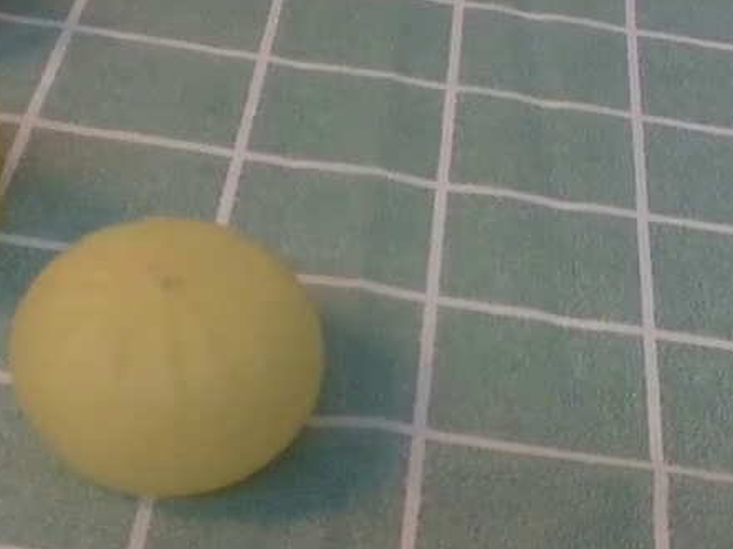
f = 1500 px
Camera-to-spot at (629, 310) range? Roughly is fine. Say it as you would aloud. Thirty-three centimetres.
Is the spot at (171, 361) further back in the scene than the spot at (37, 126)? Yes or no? No.
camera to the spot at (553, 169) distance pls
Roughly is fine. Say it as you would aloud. Thirty-six centimetres.
